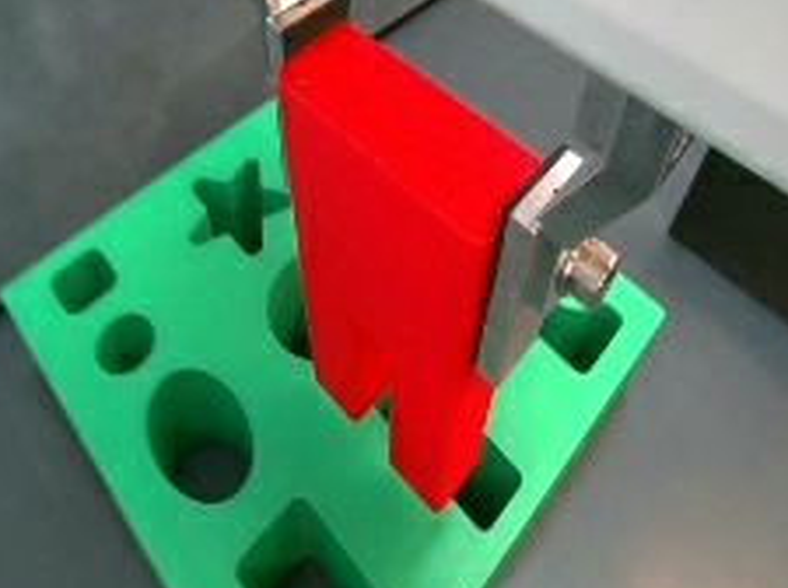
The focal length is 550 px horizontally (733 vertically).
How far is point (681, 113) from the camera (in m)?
0.065
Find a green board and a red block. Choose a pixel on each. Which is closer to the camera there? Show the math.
Green board: pixel (169, 337), depth: about 24.9 cm
Red block: pixel (401, 194), depth: about 11.8 cm
Compare the depths: 11.8 < 24.9
Answer: red block
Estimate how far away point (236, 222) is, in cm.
31.2
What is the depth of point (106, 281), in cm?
28.5
